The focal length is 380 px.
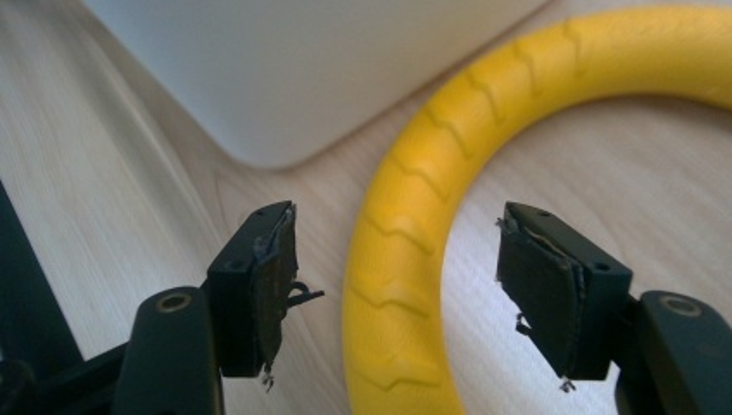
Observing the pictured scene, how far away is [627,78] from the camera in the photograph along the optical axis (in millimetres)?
175

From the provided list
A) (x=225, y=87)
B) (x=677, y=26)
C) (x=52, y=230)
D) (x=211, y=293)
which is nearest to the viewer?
(x=211, y=293)

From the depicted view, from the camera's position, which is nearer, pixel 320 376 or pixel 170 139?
pixel 320 376

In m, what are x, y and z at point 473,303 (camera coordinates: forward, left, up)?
(0.176, -0.051, -0.045)

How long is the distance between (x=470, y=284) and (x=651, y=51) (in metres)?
0.135

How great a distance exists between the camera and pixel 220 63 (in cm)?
12.6

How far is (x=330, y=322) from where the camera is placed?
17.9cm

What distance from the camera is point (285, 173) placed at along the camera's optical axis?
20.5 cm

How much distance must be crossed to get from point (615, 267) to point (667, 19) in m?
0.163

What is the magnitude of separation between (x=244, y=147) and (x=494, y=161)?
0.414 feet

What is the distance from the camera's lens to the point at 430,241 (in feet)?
0.501

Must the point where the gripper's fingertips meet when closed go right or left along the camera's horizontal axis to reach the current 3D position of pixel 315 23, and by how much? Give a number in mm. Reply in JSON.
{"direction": "left", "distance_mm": 26}

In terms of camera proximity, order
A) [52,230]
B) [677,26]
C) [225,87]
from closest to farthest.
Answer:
[225,87]
[677,26]
[52,230]

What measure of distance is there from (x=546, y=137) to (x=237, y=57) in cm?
15.8

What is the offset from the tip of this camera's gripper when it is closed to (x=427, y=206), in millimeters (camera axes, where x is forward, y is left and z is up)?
(43, -17, 7)

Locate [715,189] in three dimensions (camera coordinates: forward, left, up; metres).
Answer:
(0.183, -0.172, 0.009)

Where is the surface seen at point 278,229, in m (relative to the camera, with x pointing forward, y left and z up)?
(0.089, 0.020, -0.005)

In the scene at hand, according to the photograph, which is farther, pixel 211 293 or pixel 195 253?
pixel 195 253

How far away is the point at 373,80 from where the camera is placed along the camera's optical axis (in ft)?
0.574

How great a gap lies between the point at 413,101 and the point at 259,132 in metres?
0.090

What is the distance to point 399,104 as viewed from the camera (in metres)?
0.212

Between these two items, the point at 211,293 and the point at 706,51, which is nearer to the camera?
the point at 211,293

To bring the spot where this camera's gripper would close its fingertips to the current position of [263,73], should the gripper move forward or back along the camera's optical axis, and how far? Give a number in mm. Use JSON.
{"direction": "forward", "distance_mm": 23}

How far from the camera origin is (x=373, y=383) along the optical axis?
0.439 ft

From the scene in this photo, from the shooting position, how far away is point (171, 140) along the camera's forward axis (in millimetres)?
218

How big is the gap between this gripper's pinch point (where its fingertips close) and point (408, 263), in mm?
39

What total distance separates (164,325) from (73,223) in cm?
19.6
